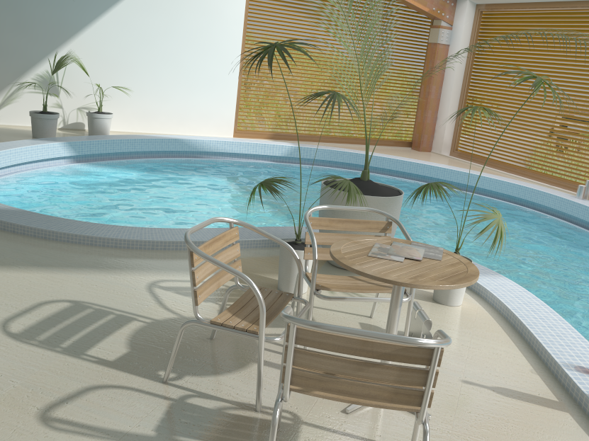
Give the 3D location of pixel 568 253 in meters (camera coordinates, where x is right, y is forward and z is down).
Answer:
(3.21, 7.35, 0.38)

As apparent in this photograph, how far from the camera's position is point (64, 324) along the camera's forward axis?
3.49 metres

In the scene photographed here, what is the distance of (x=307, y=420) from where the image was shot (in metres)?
2.84

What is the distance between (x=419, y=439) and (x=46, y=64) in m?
9.06

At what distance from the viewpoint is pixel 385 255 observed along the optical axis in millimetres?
2967

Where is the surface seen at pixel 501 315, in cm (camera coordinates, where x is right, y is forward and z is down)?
(145, 441, 67)

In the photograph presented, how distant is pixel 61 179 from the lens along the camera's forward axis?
796 centimetres

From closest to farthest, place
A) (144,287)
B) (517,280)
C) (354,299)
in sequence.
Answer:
(354,299), (144,287), (517,280)

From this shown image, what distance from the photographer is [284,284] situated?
4.33 meters

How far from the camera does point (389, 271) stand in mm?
2757

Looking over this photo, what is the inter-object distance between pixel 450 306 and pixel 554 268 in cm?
275

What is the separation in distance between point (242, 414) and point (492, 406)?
1273 millimetres

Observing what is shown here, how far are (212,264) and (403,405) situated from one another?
103 cm

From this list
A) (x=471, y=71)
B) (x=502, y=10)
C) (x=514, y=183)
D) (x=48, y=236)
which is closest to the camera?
(x=48, y=236)

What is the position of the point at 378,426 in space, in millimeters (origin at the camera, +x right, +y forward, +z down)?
(384, 2865, 938)

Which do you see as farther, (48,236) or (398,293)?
(48,236)

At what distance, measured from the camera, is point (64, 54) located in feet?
32.7

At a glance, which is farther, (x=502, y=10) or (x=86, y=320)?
(x=502, y=10)

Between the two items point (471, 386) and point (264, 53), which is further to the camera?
point (264, 53)

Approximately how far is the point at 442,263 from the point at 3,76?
8.83 m

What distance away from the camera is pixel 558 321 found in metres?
4.19

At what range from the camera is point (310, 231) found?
352 cm

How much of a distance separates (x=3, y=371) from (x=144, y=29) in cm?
844
